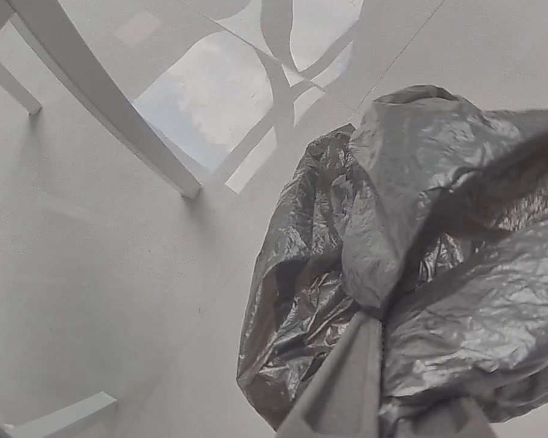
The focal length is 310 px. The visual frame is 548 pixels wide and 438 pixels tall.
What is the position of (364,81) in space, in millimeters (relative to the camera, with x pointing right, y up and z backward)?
(152, 241, -501)

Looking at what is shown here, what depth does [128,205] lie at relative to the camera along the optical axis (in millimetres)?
490

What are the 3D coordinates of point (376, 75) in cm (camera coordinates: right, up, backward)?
(17.6, 25.5, -50.2)

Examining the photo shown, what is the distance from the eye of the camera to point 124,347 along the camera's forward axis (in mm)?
442

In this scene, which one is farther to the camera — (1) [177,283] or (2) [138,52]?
(2) [138,52]

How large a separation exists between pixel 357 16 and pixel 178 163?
45.6 cm

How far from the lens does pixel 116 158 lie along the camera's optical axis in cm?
51.0

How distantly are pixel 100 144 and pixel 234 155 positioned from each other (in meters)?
0.24

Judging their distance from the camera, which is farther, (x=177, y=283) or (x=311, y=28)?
(x=311, y=28)

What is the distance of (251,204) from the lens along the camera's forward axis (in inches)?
18.64

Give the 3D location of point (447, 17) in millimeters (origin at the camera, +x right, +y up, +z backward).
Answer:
(359, 437, -518)

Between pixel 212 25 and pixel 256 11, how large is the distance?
0.303ft

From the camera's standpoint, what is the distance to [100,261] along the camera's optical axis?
0.47 meters

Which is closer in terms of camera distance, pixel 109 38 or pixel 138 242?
pixel 138 242

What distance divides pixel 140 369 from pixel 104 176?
0.29 metres

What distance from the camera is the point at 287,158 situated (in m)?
0.48

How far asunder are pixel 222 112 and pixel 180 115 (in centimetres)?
7.3

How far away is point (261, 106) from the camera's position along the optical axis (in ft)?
1.67

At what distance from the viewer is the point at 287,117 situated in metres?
0.50

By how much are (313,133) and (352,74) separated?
0.459ft

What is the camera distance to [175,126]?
51.5 cm
